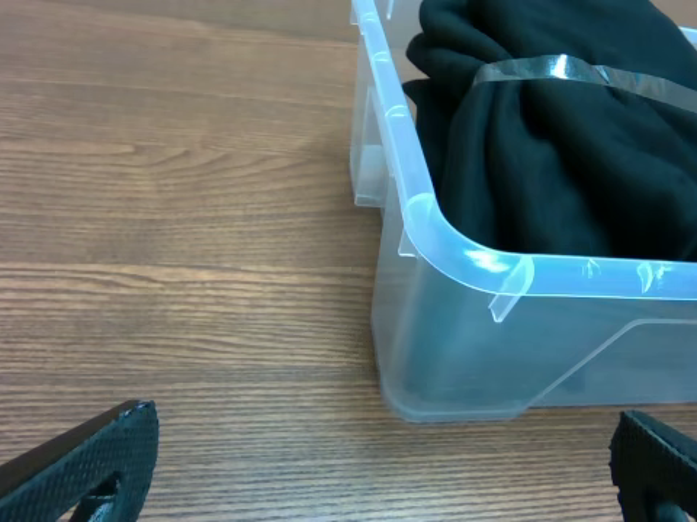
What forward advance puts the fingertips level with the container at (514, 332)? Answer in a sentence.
To be level with the container at (514, 332), the gripper must still advance 73 millimetres.

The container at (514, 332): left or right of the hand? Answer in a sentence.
Compared with the jaws, the container at (514, 332) is off to the right.

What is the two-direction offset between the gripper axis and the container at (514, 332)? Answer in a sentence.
The in-plane displacement from the gripper axis to the container at (514, 332) amounts to 48 millimetres to the right and 26 millimetres down.

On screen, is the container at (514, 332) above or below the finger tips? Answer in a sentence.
The container at (514, 332) appears above the finger tips in the photo.

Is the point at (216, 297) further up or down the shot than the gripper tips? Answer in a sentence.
In the shot, the point at (216, 297) appears further up.

